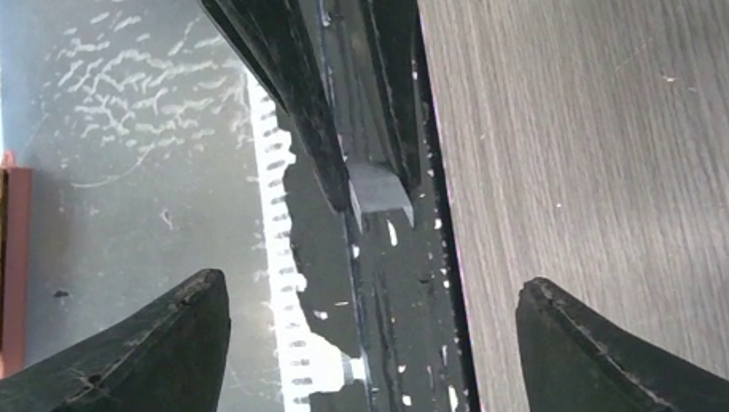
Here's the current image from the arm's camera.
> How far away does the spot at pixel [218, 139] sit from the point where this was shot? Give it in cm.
That's 46.5 centimeters.
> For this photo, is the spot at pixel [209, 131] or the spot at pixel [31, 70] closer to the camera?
It's the spot at pixel [209, 131].
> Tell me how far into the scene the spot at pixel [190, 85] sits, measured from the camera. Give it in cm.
The depth is 48.6 centimeters.
